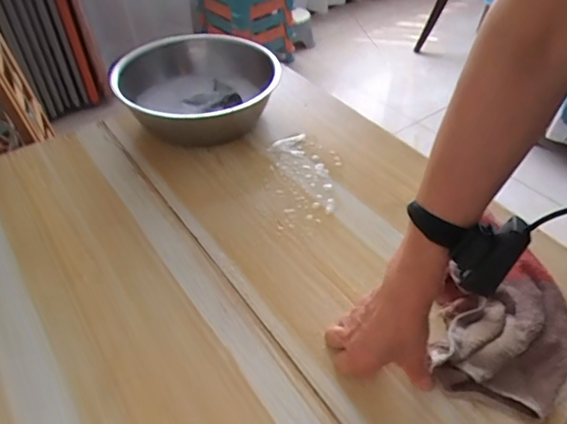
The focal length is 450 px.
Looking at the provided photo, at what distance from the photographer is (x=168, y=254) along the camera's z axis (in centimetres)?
59.9

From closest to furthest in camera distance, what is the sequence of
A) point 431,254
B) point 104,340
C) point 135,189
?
point 431,254, point 104,340, point 135,189

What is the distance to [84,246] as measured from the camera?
61.5 cm

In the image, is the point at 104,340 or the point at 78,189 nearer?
the point at 104,340

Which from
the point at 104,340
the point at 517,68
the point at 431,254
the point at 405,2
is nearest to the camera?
the point at 517,68

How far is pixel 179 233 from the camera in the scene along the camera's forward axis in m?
0.63

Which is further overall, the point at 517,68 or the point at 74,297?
the point at 74,297

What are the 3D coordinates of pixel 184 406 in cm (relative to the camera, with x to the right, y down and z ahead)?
(-10.2, 20.1, 46.9)

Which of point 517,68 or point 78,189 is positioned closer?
point 517,68

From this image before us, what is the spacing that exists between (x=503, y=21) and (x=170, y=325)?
17.48 inches

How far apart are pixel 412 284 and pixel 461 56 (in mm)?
2344

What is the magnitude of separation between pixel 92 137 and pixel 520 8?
0.73 metres

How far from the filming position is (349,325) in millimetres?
474

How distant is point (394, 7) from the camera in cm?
243.0

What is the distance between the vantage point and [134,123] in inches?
35.25

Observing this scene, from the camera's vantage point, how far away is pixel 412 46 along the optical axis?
2.33 metres

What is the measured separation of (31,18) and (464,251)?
5.566 ft

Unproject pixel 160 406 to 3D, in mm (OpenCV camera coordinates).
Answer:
(-127, 201, 468)

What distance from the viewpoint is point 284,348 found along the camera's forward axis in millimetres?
506

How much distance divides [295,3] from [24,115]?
1363 mm

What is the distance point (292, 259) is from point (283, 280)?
3.6 centimetres

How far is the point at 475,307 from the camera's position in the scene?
1.697 feet

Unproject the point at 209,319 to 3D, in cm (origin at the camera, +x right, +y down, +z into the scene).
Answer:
(-8.7, 12.8, 53.5)
